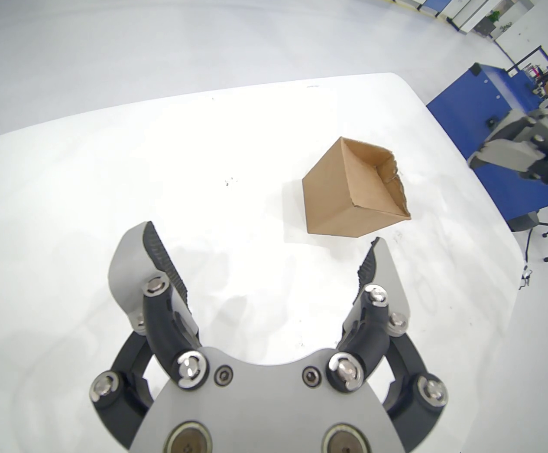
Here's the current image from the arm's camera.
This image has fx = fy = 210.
distance between the carton seen at [352, 201] and pixel [486, 145] (mm): 126
the carton seen at [352, 201] camera depth (mm): 197
pixel [486, 145] compared to pixel [114, 343], nearer: pixel [114, 343]
